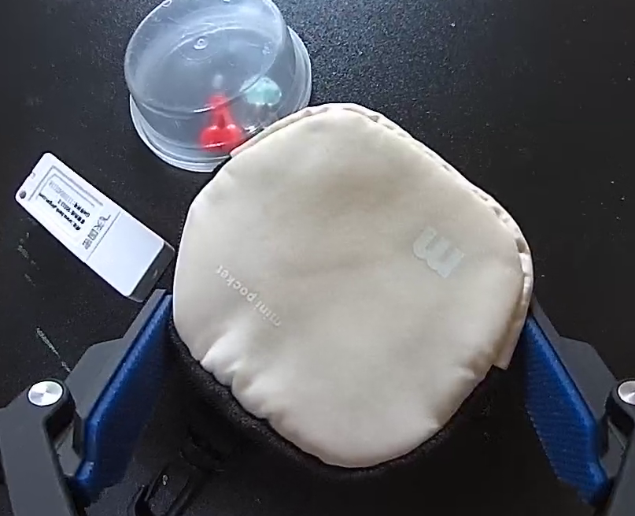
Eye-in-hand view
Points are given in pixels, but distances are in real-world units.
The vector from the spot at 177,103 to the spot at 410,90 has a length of 2.8 inches.
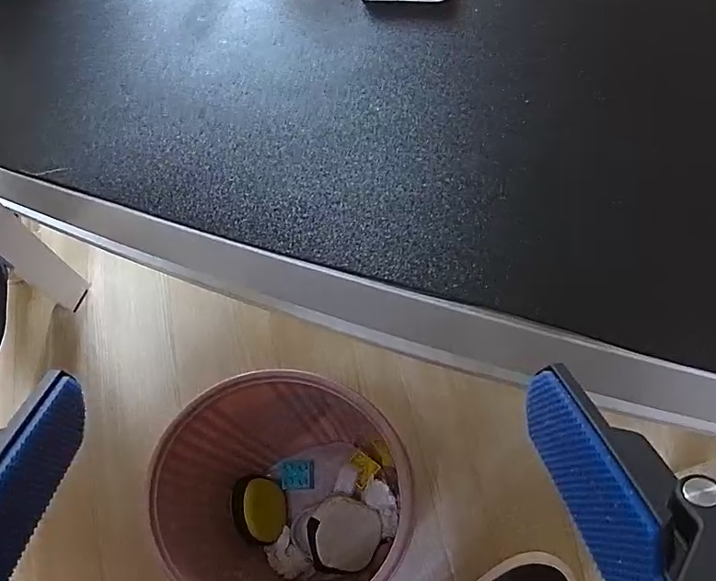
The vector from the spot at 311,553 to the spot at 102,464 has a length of 11.5 inches.
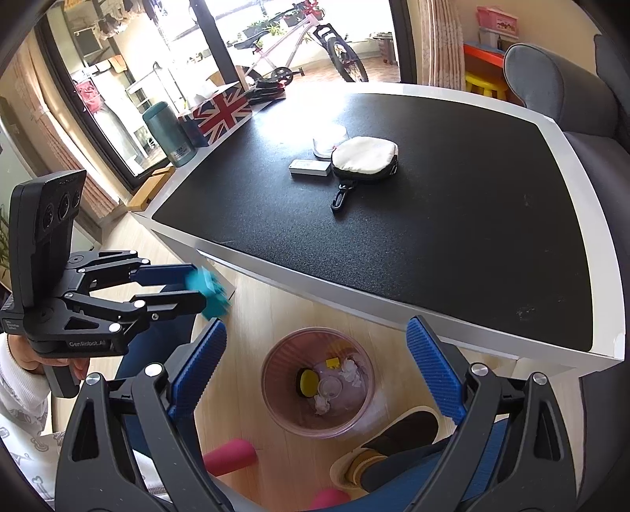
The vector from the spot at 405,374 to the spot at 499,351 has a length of 16.9 inches.
